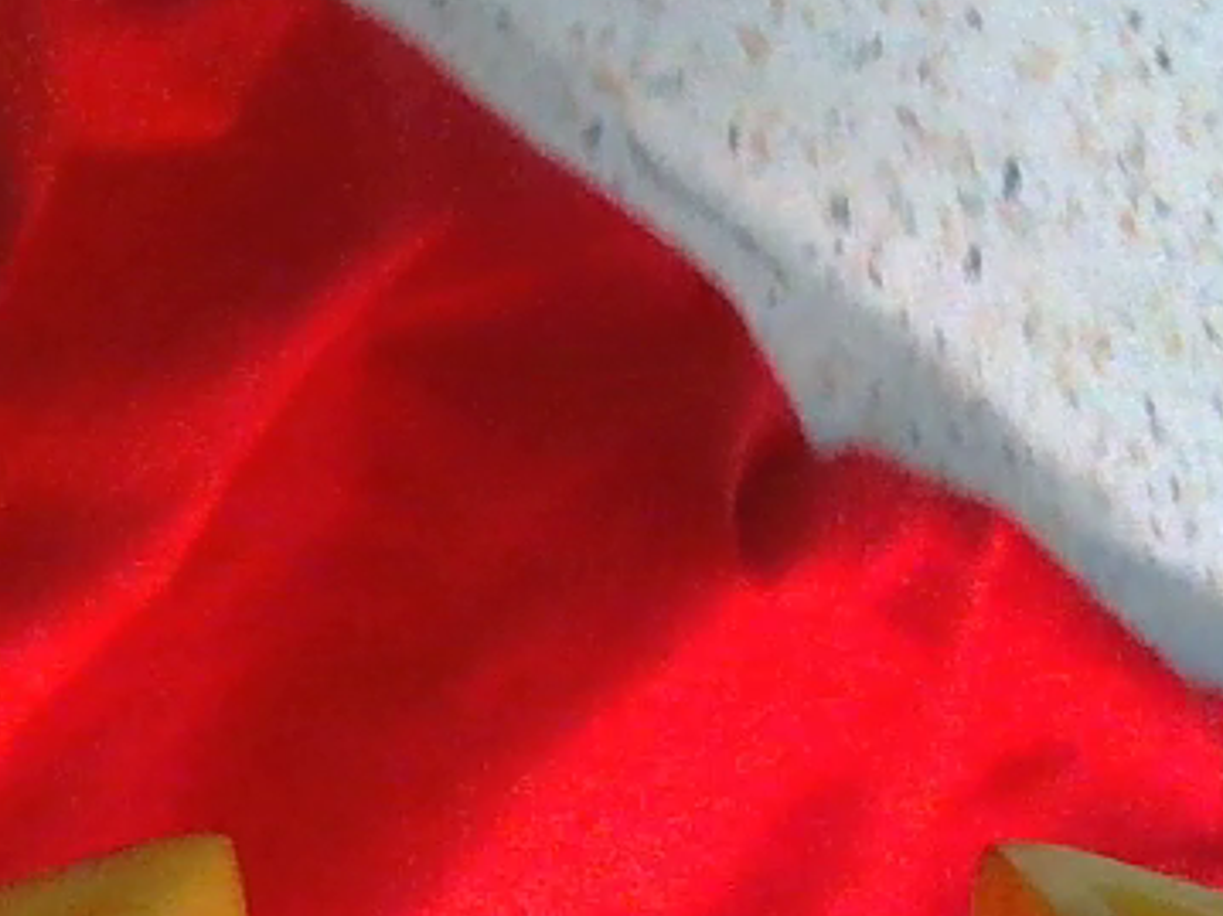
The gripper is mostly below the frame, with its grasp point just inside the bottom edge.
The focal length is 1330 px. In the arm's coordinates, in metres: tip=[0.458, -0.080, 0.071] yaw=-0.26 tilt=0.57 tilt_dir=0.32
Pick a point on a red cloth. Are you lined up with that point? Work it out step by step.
Red cloth: at (349, 566)
Going straight down, the gripper lands at: (442, 749)
Gap right in the image ≈ -0.006 m
Gap up in the image ≈ 0.016 m
Image right, in the arm's axes = (cos(yaw), sin(yaw)) = (cos(-0.26), sin(-0.26)) = (0.966, -0.257)
Image up, in the arm's axes = (-sin(yaw), cos(yaw)) = (0.257, 0.966)
Move = gap right * image right + gap up * image up = -0.006 * (0.966, -0.257) + 0.016 * (0.257, 0.966) = (-0.002, 0.017) m
New position = tip + move = (0.458, -0.080) + (-0.002, 0.017) = (0.456, -0.063) m
Distance to move = sqrt((-0.002)^2 + 0.017^2) = 0.017 m
Lined up (within 0.02 m)? 0.017 < 0.02, so yes
